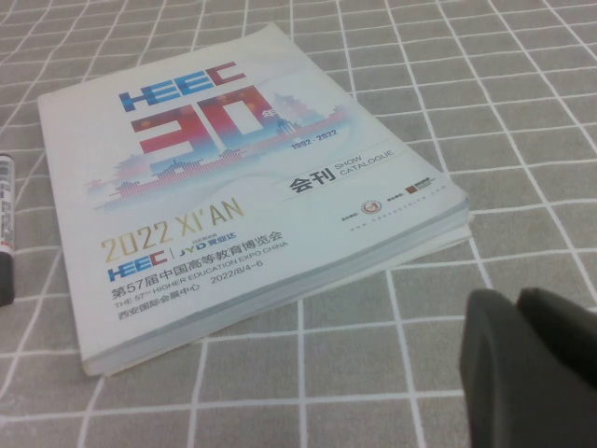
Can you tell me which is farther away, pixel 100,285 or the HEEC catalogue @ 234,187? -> the HEEC catalogue @ 234,187
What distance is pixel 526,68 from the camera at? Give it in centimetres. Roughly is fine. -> 43cm
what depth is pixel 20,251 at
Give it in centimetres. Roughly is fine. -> 35cm
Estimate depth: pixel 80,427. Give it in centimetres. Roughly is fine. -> 26cm
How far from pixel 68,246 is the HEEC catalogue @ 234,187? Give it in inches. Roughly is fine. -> 4in
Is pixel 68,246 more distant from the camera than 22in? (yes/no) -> no
